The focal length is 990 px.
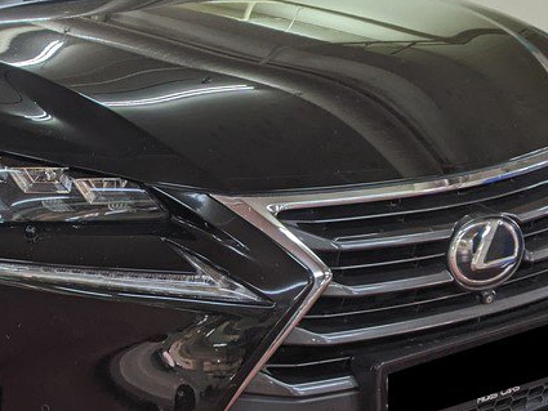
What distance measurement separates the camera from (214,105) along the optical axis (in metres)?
1.62

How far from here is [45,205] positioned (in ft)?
4.87

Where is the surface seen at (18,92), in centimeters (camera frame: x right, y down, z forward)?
(-43, -19, 161)

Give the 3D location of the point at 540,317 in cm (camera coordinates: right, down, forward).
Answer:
(43, 18, 171)

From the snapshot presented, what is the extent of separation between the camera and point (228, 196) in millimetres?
1469

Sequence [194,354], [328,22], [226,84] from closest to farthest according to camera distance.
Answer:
[194,354]
[226,84]
[328,22]

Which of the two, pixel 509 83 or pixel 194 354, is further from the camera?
pixel 509 83

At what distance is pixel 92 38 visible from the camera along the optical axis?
187 cm

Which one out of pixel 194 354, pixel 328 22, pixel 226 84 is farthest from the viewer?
pixel 328 22

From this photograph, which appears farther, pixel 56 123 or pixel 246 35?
pixel 246 35

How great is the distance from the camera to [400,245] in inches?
60.7

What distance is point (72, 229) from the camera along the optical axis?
147 cm

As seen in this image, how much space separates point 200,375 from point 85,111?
1.52 feet

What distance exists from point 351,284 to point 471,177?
0.28 m

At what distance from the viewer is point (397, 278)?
1.54m

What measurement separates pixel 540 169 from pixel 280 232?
0.53 m

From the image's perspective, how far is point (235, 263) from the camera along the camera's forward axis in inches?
56.6

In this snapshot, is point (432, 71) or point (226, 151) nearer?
point (226, 151)

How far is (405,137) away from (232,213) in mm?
339

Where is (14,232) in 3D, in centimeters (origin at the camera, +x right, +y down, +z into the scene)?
(-39, 4, 146)

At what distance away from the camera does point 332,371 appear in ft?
4.94

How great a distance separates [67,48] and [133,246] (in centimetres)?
52

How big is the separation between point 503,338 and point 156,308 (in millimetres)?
589
